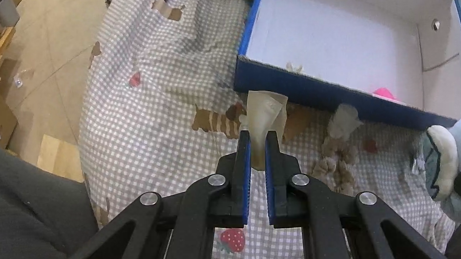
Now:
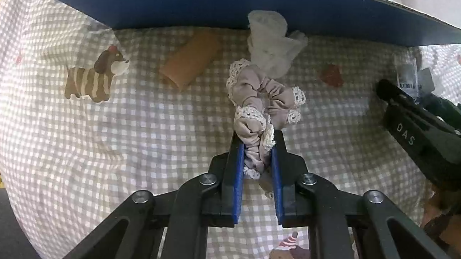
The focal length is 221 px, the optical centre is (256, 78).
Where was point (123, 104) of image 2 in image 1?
hidden
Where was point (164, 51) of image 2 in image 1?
hidden
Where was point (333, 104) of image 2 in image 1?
[370, 164]
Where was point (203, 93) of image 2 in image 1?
[298, 146]
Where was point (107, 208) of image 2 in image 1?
hidden
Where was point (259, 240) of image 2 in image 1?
hidden
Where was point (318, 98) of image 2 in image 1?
[361, 159]
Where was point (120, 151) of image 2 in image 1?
hidden
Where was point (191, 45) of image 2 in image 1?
[294, 116]
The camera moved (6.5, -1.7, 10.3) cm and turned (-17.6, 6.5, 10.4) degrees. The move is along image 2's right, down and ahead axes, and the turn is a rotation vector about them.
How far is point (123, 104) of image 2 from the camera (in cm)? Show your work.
Match in image 1: hidden, so can't triangulate
Estimated depth ≈ 13.4 cm
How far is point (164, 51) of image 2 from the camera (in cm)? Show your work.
Match in image 1: hidden, so can't triangulate
Estimated depth ≈ 15.6 cm
